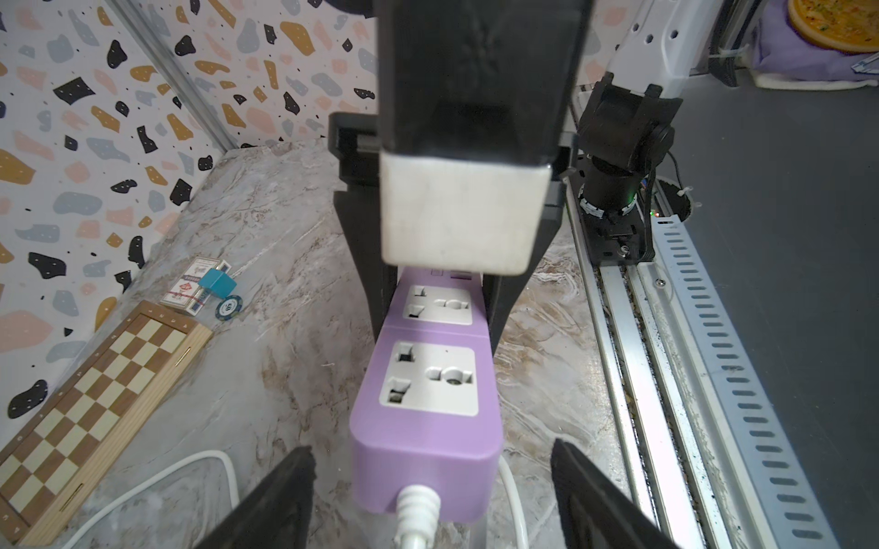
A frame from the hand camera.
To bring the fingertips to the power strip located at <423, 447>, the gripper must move 3 mm left, 23 mm up and 13 mm back.
